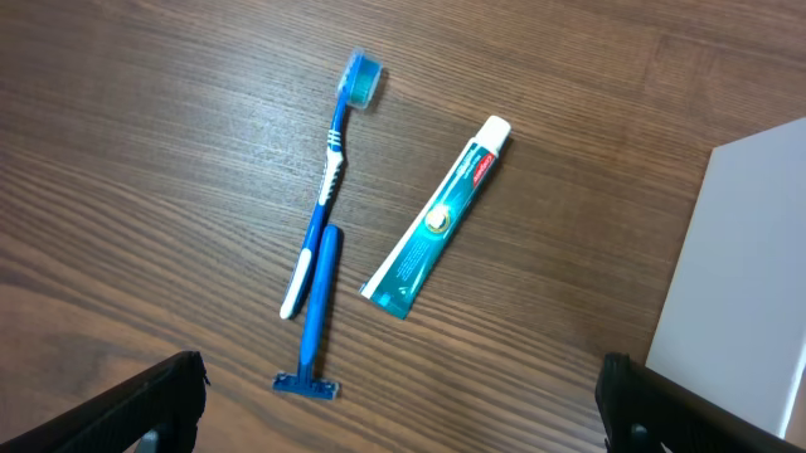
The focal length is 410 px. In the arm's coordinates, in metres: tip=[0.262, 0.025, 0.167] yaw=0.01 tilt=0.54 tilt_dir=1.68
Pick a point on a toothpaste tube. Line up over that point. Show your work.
Toothpaste tube: pixel (396, 282)
Going straight down, the gripper lands at: (416, 299)
Offset right in the image ≈ -0.013 m
Offset up in the image ≈ 0.012 m
Image right, in the arm's axes = (cos(yaw), sin(yaw)) = (cos(0.01), sin(0.01)) = (1.000, 0.010)
Image up, in the arm's axes = (-sin(yaw), cos(yaw)) = (-0.010, 1.000)
Move = offset right × image right + offset up × image up = -0.013 × (1.000, 0.010) + 0.012 × (-0.010, 1.000) = (-0.013, 0.012) m
Target = tip + move = (0.262, 0.025) + (-0.013, 0.012) = (0.249, 0.037) m
Distance to move = √((-0.013)² + 0.012²) = 0.018 m
Lined up to begin with (within 0.02 m)? 0.018 < 0.02, so yes
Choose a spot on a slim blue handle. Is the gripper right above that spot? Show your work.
Slim blue handle: pixel (331, 237)
Going straight down, the gripper lands at: (416, 299)
Offset right in the image ≈ -0.056 m
Offset up in the image ≈ 0.041 m
Image right, in the arm's axes = (cos(yaw), sin(yaw)) = (cos(0.01), sin(0.01)) = (1.000, 0.010)
Image up, in the arm's axes = (-sin(yaw), cos(yaw)) = (-0.010, 1.000)
Move = offset right × image right + offset up × image up = -0.056 × (1.000, 0.010) + 0.041 × (-0.010, 1.000) = (-0.056, 0.040) m
Target = tip + move = (0.262, 0.025) + (-0.056, 0.040) = (0.206, 0.065) m
Distance to move = √((-0.056)² + 0.040²) = 0.069 m
Lined up (within 0.02 m)? 0.069 ≥ 0.02, so no
